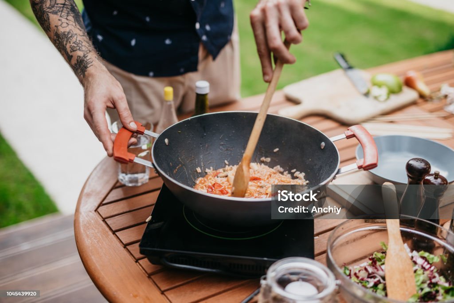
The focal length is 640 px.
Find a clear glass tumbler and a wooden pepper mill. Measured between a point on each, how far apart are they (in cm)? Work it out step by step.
Clear glass tumbler: pixel (133, 168), depth ≈ 118.5 cm
Wooden pepper mill: pixel (430, 210), depth ≈ 100.6 cm
Offset in the image plane ≈ 49.3 cm
Depth offset = 118.5 - 100.6 = 17.9 cm
Straight-line distance = √(offset in the image plane² + depth offset²) = √(49.3² + 17.9²) = 52.4 cm
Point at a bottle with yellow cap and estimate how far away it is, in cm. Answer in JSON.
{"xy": [167, 111], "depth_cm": 123.6}
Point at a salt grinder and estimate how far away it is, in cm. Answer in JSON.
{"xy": [413, 188], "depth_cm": 99.3}
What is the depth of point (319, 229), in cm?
104.0
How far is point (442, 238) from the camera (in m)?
0.925
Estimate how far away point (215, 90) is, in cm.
149.0
